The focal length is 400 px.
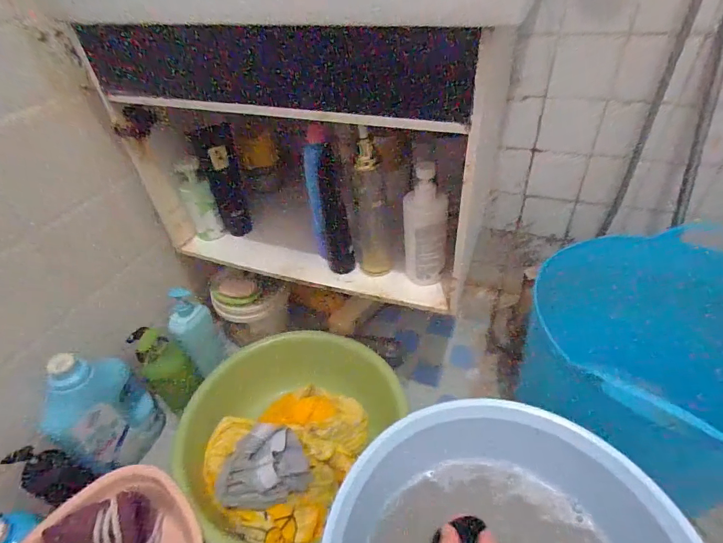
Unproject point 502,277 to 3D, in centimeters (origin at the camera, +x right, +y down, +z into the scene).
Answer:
(35.5, 1.5, 99.8)

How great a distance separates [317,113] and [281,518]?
1.964ft

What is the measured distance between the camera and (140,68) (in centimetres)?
53.3

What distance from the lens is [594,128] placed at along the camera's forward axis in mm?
779

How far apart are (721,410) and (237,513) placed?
0.795 meters

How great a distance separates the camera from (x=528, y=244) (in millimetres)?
956

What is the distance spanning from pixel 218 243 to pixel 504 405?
60.4 cm

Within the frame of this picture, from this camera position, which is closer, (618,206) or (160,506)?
(160,506)

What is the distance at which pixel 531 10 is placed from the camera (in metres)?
0.704

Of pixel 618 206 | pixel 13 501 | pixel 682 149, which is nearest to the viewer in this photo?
pixel 13 501

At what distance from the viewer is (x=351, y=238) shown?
679 mm

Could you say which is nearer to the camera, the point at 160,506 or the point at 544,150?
the point at 160,506

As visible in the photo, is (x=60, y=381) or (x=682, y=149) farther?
(x=682, y=149)

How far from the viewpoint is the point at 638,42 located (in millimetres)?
662

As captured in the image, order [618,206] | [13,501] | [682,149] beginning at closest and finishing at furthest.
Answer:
[13,501] → [682,149] → [618,206]

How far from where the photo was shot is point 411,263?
2.147 feet

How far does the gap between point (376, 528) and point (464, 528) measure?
17.7 cm

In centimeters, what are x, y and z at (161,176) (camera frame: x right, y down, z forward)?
(-36.0, -17.1, 71.0)

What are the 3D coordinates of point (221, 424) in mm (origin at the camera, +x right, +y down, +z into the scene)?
(-265, 291, 750)

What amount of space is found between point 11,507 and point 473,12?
112.6cm

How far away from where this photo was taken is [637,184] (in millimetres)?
794

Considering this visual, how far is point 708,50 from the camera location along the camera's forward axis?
632 mm

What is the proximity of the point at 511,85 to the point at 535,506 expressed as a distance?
73.5 centimetres
